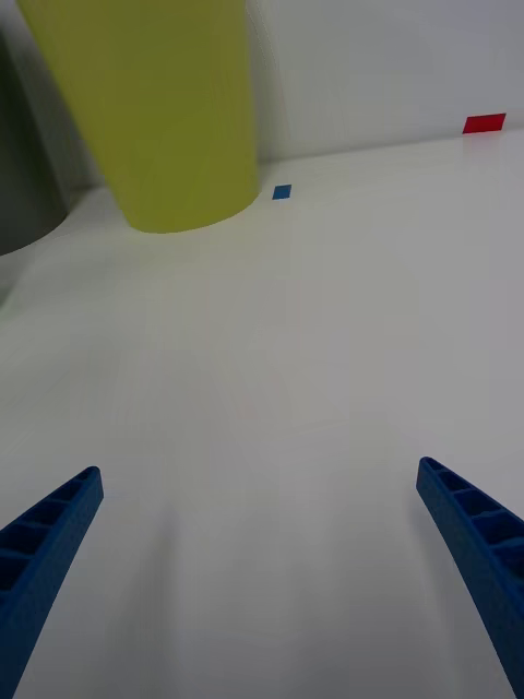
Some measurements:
The vector from the spot at pixel (99, 320) to the light green bin at (153, 110) has a length of 184 millimetres.
The light green bin at (153, 110) is at a depth of 359 millimetres.
From where the picture was taken, the spot at pixel (316, 30) is about 462 millimetres away.
The camera sees the spot at pixel (282, 470) at a depth of 212 millimetres.
Straight-line distance, the spot at pixel (282, 470) to the spot at pixel (187, 315): 156 millimetres.
Seen from the camera, of the spot at pixel (187, 315) and the spot at pixel (102, 663) the further one is the spot at pixel (187, 315).
In this photo, of the spot at pixel (266, 659) and the spot at pixel (118, 28), the one closer to the camera is the spot at pixel (266, 659).
From the viewpoint of this photo, the spot at pixel (99, 320) is 338 millimetres away.
